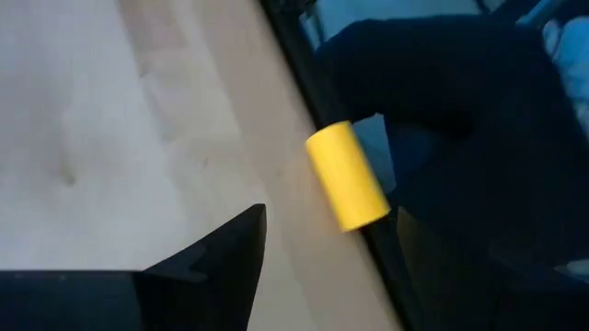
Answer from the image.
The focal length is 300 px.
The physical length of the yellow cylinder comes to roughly 6.2 cm.
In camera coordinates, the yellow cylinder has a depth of 17.5 cm.
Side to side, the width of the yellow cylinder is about 3.1 cm.
